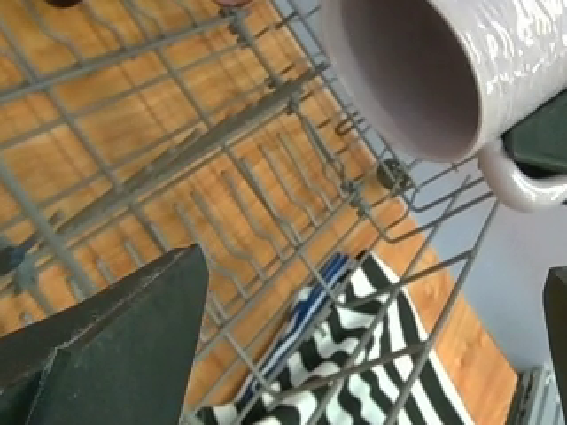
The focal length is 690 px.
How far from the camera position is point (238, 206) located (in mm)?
568

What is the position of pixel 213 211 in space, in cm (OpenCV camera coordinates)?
(-5.2, -0.1, 54.6)

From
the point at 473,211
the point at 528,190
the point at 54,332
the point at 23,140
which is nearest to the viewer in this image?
the point at 54,332

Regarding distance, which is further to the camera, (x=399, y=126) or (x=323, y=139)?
(x=323, y=139)

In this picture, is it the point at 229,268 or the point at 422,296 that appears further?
the point at 422,296

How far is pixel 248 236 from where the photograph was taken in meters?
0.562

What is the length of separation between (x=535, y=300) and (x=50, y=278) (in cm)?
58.3

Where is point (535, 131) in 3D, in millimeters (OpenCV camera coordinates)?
(102, -33, 270)

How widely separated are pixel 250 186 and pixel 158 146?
3.57 inches

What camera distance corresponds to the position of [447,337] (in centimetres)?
71.2

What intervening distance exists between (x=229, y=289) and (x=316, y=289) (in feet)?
0.267

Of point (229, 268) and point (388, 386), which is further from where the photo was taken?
point (388, 386)

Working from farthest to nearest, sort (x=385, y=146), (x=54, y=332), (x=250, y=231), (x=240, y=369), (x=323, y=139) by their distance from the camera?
(x=385, y=146) → (x=323, y=139) → (x=250, y=231) → (x=240, y=369) → (x=54, y=332)

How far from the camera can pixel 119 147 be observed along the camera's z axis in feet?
1.640

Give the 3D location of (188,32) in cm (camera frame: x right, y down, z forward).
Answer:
(-7.4, -14.2, 55.5)

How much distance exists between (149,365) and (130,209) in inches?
14.54

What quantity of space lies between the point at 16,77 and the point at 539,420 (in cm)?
65.0

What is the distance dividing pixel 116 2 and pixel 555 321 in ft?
1.555

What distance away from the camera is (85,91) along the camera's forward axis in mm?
497

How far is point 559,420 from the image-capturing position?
81.1 centimetres

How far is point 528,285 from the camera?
0.803 m

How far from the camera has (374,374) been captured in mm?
573

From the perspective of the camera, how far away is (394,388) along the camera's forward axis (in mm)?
588
